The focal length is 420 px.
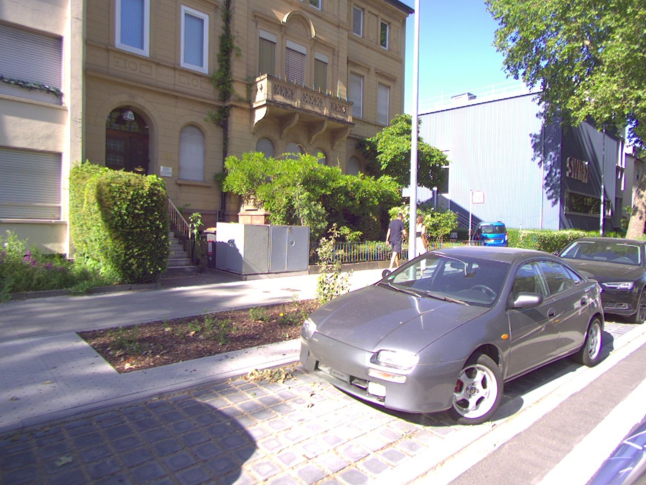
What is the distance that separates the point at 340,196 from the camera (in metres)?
13.9

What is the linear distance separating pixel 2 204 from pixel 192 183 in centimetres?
530

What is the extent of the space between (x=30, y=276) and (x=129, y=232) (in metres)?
1.78

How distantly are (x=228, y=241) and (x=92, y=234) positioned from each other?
10.2 ft

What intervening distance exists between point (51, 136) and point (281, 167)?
19.6 ft

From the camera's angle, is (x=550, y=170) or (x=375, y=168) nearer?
(x=375, y=168)

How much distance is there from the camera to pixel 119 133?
1257 centimetres

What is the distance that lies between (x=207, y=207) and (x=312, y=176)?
3.71 metres

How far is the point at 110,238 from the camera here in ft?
25.5

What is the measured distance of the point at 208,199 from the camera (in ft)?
46.1

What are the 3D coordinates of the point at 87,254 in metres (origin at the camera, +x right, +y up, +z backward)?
(-5.07, -0.26, -8.74)

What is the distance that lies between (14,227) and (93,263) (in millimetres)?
2299

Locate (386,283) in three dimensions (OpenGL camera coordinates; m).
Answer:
(0.69, -0.43, -4.62)

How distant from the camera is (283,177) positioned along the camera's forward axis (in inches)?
486

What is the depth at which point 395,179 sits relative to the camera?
18.0 metres

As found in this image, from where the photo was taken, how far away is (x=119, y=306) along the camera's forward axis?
21.6 feet

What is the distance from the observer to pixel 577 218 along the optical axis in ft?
117

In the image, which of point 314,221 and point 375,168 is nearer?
point 314,221

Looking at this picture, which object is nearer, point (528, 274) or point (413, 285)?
point (413, 285)

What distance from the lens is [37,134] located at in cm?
984

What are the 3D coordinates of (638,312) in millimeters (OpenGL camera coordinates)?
(5471, -1166, -7602)

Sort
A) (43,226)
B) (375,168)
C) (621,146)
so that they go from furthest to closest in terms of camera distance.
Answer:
(621,146), (375,168), (43,226)

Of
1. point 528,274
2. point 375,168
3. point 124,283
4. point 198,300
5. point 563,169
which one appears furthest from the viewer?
point 563,169
